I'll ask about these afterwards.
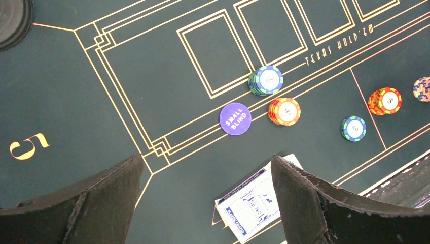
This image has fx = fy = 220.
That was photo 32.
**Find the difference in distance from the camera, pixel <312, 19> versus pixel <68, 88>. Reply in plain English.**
Pixel <312, 19> is more remote from the camera than pixel <68, 88> by 1.9 inches.

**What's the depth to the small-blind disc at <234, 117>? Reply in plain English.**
In this image, the depth of the small-blind disc at <234, 117> is roughly 12.4 inches.

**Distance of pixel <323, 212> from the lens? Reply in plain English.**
The camera sees pixel <323, 212> at a depth of 3.0 inches.

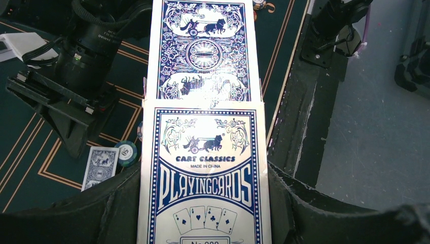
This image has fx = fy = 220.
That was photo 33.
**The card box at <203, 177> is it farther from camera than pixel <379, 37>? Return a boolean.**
false

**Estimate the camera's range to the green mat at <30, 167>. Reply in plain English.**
Looking through the camera, the green mat at <30, 167> is about 14.1 inches away.

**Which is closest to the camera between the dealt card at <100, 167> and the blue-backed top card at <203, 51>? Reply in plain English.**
Out of the dealt card at <100, 167> and the blue-backed top card at <203, 51>, closest to the camera is the blue-backed top card.

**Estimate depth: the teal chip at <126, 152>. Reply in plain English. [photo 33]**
Seen from the camera, the teal chip at <126, 152> lies at a depth of 14.3 inches.

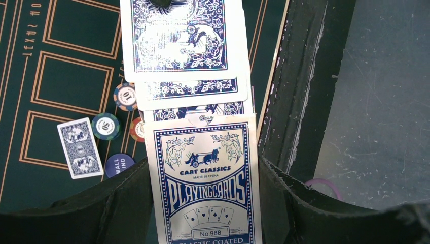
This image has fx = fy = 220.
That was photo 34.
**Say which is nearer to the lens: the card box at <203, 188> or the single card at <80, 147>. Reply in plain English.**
Comparing the card box at <203, 188> and the single card at <80, 147>, the smaller distance from the camera belongs to the card box.

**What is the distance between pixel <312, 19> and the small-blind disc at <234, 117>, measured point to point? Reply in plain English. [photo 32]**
The direct distance between pixel <312, 19> and the small-blind disc at <234, 117> works out to 7.7 inches.

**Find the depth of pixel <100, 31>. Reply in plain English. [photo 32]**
The camera is separated from pixel <100, 31> by 11.5 inches.

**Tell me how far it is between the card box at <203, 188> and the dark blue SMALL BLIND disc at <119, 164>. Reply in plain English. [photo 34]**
The real-world distance between the card box at <203, 188> and the dark blue SMALL BLIND disc at <119, 164> is approximately 10.3 inches.

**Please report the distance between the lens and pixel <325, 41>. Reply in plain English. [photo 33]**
The distance from the camera to pixel <325, 41> is 19.3 inches.

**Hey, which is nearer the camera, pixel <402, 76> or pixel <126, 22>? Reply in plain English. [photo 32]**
The nearer to the camera, of pixel <402, 76> and pixel <126, 22>, is pixel <126, 22>.

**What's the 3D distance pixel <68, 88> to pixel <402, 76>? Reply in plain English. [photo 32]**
The distance of pixel <68, 88> from pixel <402, 76> is about 20.3 inches.

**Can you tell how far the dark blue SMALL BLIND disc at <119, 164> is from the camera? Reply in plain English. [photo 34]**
Along the camera's viewing axis, the dark blue SMALL BLIND disc at <119, 164> is 13.5 inches out.

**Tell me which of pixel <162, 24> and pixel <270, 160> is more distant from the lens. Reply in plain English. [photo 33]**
Of pixel <162, 24> and pixel <270, 160>, the one sitting further away is pixel <270, 160>.

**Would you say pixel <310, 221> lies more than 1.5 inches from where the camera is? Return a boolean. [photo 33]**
true

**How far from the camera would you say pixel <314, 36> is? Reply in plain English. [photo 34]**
The range from the camera to pixel <314, 36> is 14.6 inches.

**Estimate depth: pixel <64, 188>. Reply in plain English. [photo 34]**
Relative to the camera, pixel <64, 188> sits at a depth of 13.3 inches.

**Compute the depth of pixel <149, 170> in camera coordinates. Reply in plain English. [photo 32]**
Relative to the camera, pixel <149, 170> sits at a depth of 12.0 inches.

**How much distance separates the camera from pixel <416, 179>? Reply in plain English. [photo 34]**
Looking through the camera, pixel <416, 179> is about 16.0 inches away.

